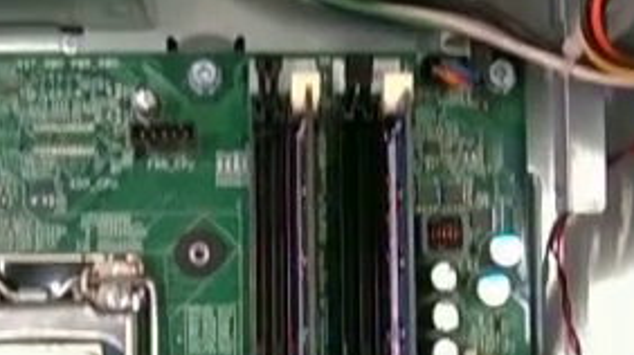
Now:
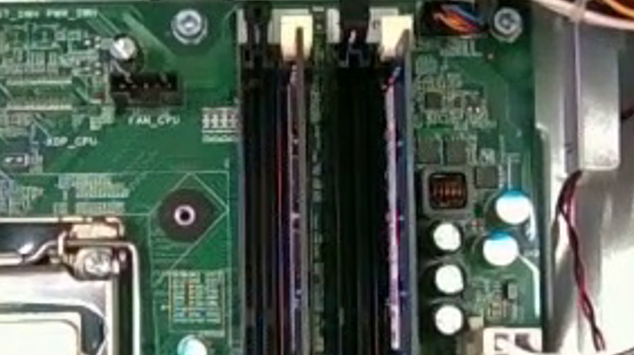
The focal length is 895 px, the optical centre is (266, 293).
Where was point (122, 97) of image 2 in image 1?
[142, 144]
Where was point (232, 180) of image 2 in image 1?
[244, 222]
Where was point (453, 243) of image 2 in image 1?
[449, 283]
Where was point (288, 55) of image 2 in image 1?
[298, 108]
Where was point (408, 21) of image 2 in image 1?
[408, 78]
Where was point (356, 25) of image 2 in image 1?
[360, 81]
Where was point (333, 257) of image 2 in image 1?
[338, 293]
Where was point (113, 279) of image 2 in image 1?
[132, 314]
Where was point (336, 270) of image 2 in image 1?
[340, 306]
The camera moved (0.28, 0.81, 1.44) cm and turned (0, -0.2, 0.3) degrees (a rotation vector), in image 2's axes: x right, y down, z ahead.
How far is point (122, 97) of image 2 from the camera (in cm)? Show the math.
In image 1: (142, 144)
Lens distortion: small
With the camera's turn undone = (142, 144) rotated by (0, 0.2, -0.3) degrees = (144, 145)
Shift in y = 145 − 97 = 48 px
Pixels from centre = 145 − 293 = -148 px
Depth = (focal length × move down − pixels from centre × move ahead) / shift = (895 × 0.81 − (-148) × 1.44) / 48 = (724.95 − (-213.12)) / 48 = 938.07 / 48 = 19.5 cm
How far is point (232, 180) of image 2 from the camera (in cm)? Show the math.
In image 1: (244, 222)
Lens distortion: small
With the camera's turn undone = (244, 222) rotated by (0, 0.2, -0.3) degrees = (247, 222)
Shift in y = 222 − 180 = 42 px
Pixels from centre = 222 − 293 = -71 px
Depth = (focal length × move down − pixels from centre × move ahead) / shift = (895 × 0.81 − (-71) × 1.44) / 42 = (724.95 − (-102.24)) / 42 = 827.19 / 42 = 19.7 cm
